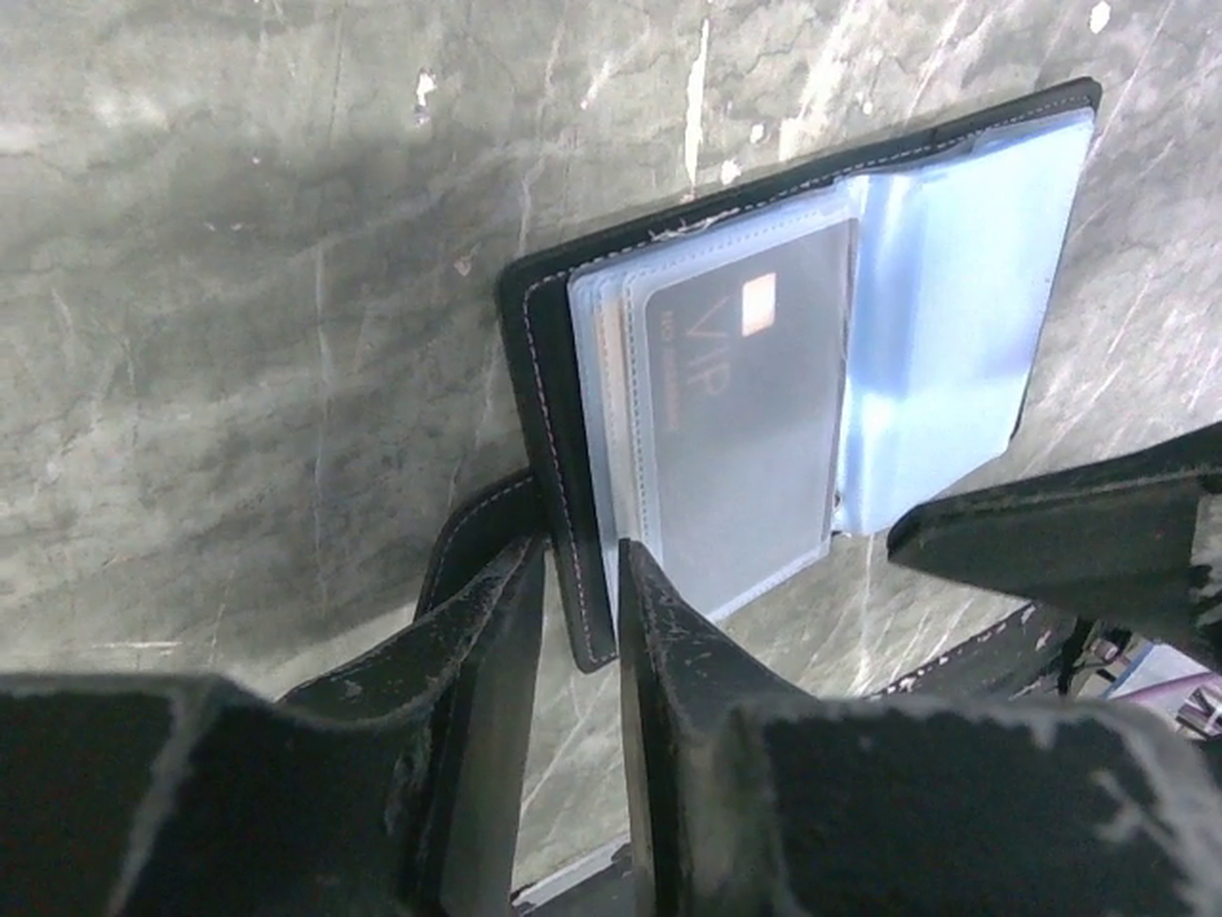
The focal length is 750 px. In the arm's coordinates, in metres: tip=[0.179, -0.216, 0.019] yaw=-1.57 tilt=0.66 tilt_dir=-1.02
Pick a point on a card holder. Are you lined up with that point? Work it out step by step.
Card holder: at (554, 295)
Going straight down, the gripper lands at: (594, 537)
Gap right in the image ≈ -0.007 m
Gap up in the image ≈ 0.052 m
Image right, in the arm's axes = (cos(yaw), sin(yaw)) = (cos(-1.57), sin(-1.57)) = (0.001, -1.000)
Image up, in the arm's axes = (-sin(yaw), cos(yaw)) = (1.000, 0.001)
Move = gap right * image right + gap up * image up = -0.007 * (0.001, -1.000) + 0.052 * (1.000, 0.001) = (0.052, 0.007) m
New position = tip + move = (0.179, -0.216) + (0.052, 0.007) = (0.231, -0.209) m
Length of the move = sqrt(0.052^2 + 0.007^2) = 0.052 m
Lined up (within 0.02 m)? 0.052 >= 0.02, so no
